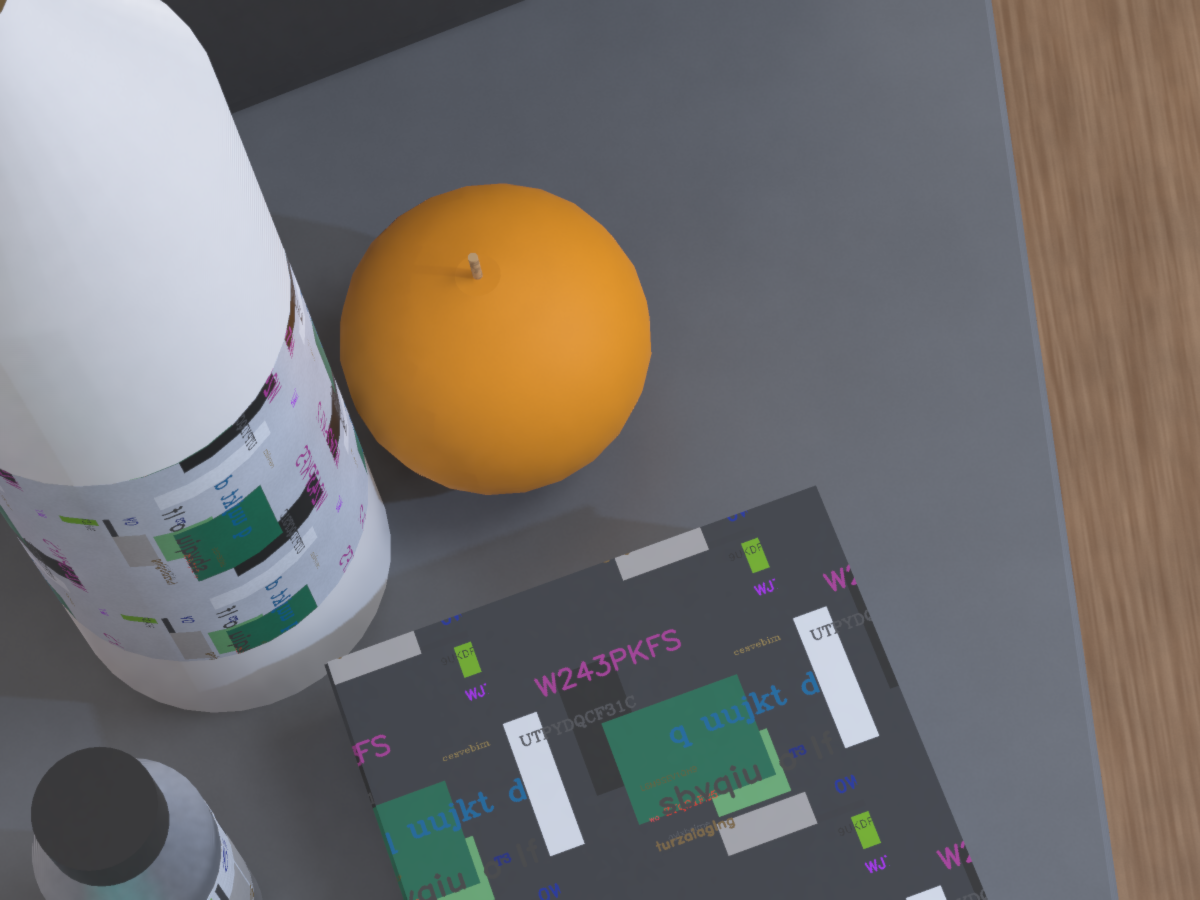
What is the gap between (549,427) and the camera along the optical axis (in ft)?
2.82

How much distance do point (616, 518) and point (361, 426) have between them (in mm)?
76

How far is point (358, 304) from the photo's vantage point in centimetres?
87.0

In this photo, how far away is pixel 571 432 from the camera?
0.86 meters

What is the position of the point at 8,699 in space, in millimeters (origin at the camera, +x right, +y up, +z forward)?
(-158, -67, 902)

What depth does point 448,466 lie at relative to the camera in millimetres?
869

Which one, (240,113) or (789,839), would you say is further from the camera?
(240,113)

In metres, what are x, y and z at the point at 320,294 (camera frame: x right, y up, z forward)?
(-0.078, 0.043, 0.941)

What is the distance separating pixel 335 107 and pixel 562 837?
0.24 meters

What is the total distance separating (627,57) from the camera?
0.96 metres

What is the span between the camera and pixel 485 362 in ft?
2.79

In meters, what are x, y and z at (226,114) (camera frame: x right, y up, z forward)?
(-0.078, 0.070, 0.703)

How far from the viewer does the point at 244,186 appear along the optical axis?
0.72 meters

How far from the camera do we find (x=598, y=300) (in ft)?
2.82

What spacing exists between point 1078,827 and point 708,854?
0.10 meters

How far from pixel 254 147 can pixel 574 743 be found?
0.22 metres

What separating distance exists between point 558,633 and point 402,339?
0.277ft

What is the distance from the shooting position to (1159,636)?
5.987 feet

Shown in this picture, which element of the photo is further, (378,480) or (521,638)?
(378,480)

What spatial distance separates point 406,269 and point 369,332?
19mm
